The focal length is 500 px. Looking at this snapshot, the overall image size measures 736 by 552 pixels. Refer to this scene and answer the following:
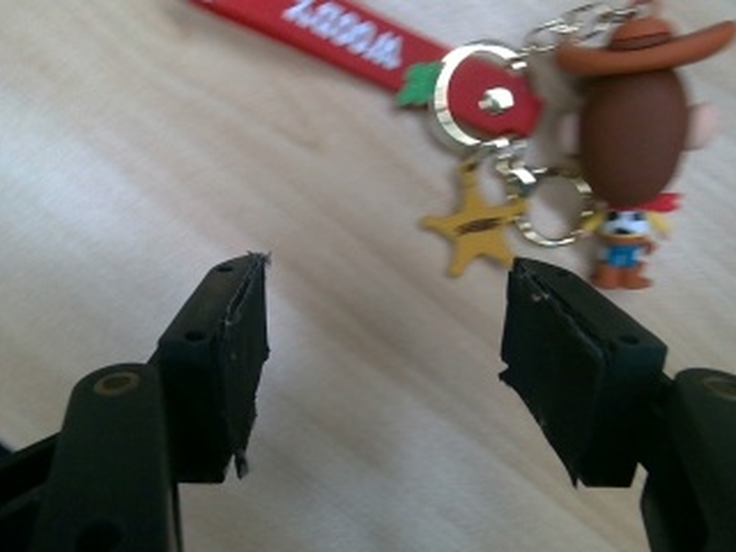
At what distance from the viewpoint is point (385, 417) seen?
157 millimetres

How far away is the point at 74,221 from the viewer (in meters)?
0.144

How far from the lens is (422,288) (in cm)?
15.3

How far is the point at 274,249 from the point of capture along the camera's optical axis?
5.87 inches

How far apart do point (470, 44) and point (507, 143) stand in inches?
1.18

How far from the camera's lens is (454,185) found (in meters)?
0.150

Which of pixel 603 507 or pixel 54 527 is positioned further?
pixel 603 507

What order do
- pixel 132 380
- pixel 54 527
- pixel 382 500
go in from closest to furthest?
pixel 54 527 → pixel 132 380 → pixel 382 500

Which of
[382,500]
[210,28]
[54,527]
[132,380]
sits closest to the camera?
[54,527]

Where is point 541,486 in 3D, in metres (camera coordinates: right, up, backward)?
(0.056, -0.068, -0.163)

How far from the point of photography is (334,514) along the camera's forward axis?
0.525ft

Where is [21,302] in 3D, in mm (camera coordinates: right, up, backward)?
(-105, -8, -146)

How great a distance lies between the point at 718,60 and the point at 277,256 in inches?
5.58

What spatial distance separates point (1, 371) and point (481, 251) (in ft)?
0.497

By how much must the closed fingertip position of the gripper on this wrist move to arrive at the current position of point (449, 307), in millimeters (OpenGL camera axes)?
(21, -3, -42)

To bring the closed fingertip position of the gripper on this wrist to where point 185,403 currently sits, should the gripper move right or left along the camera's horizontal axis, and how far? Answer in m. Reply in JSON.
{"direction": "left", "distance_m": 0.030}

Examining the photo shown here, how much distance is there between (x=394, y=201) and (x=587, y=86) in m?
0.063

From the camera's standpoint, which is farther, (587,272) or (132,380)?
(587,272)

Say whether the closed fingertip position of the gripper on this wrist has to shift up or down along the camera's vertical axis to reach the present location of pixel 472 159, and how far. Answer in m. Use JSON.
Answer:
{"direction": "up", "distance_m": 0.041}

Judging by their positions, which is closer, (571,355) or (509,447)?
(571,355)

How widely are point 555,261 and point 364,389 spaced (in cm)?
7.0

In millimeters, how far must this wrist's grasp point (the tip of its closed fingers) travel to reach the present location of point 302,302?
45

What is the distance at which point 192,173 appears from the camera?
0.475ft

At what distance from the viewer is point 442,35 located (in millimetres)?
144

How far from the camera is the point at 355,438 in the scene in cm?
15.7

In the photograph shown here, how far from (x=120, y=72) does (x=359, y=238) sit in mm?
84

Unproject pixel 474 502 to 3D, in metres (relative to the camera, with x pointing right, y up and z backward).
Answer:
(0.034, -0.073, -0.162)
